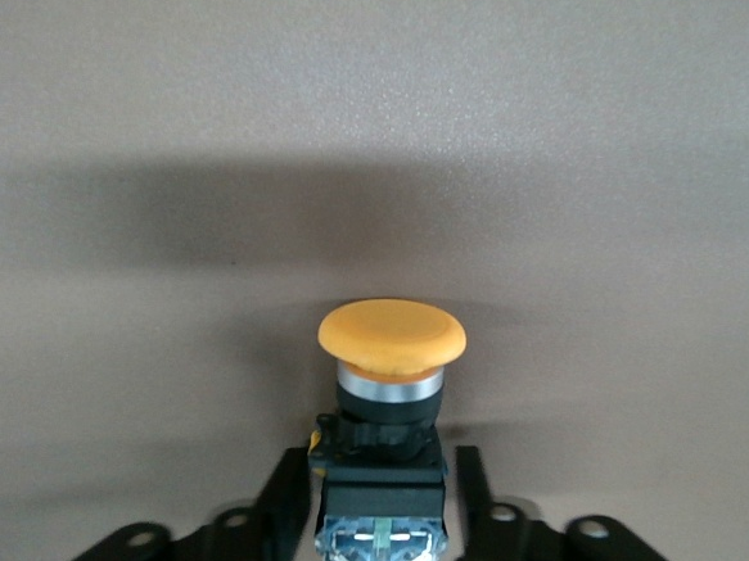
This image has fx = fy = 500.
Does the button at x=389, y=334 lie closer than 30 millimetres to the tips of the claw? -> nope
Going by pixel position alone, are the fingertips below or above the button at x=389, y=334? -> below
